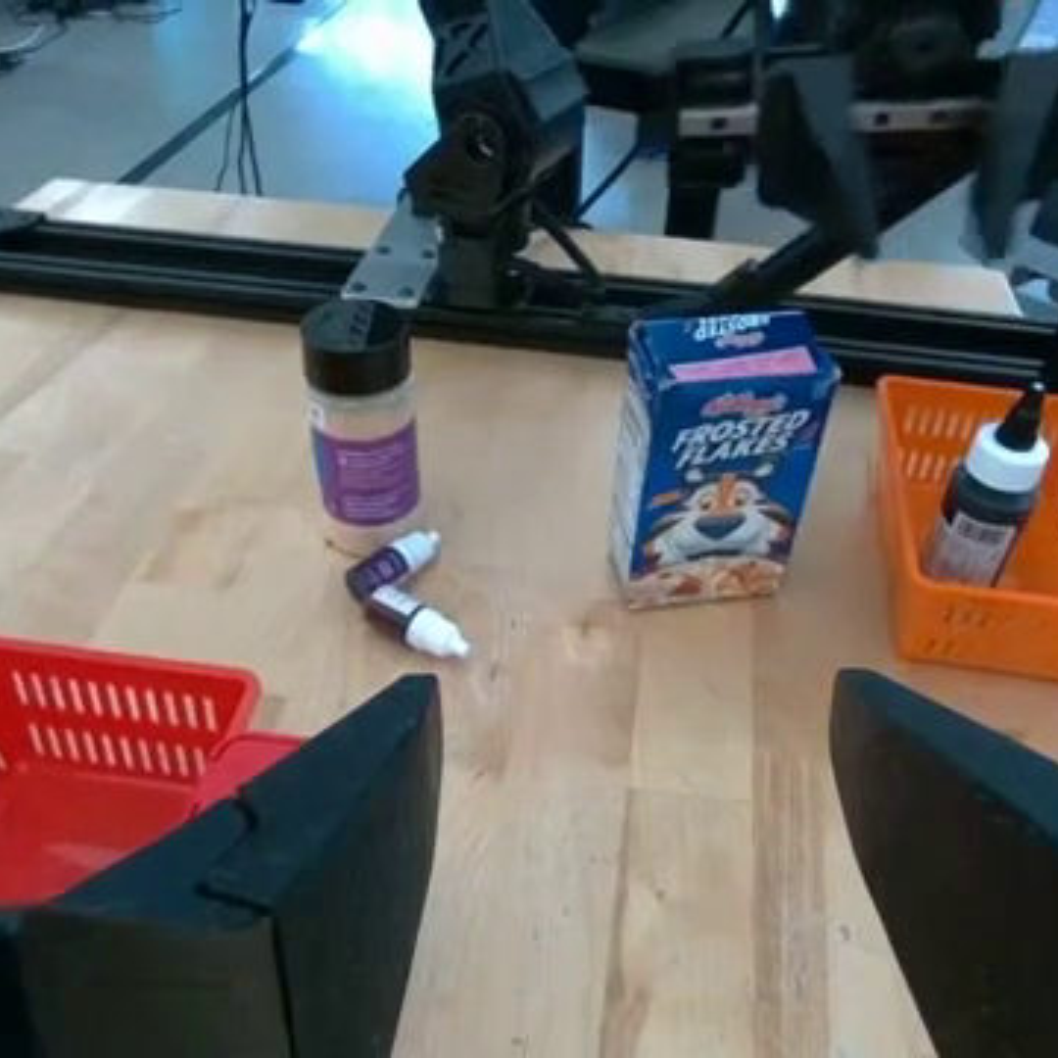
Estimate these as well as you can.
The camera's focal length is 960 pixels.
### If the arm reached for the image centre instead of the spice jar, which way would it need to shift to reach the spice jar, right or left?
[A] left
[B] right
[A] left

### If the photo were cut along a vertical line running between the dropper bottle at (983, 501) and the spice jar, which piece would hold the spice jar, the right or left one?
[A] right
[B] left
[B] left

